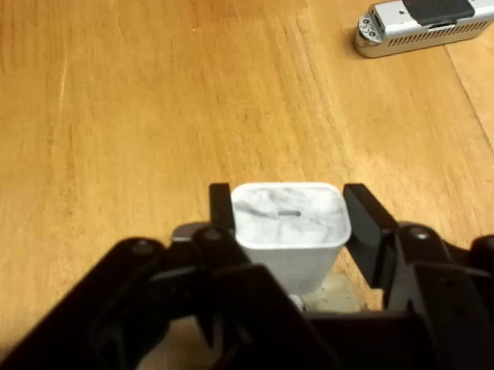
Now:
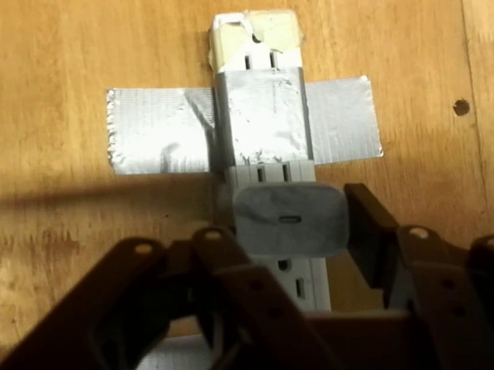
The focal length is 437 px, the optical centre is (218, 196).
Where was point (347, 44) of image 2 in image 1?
hidden
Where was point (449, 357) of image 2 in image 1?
on the gripper
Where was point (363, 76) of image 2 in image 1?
hidden
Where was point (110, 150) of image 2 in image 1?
out of view
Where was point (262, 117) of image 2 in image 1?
out of view
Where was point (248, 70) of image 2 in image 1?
hidden
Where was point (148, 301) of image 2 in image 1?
on the gripper
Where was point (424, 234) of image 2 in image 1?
on the gripper
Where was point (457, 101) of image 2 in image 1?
out of view
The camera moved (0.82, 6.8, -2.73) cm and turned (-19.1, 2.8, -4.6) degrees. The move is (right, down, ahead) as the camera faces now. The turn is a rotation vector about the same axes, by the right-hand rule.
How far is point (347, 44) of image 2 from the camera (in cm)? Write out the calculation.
Same point in image 1: hidden, so can't triangulate
Estimated depth ≈ 25.2 cm
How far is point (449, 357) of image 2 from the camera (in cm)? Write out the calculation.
Same point in image 1: it moves with the camera, so can't triangulate
Estimated depth ≈ 7.3 cm
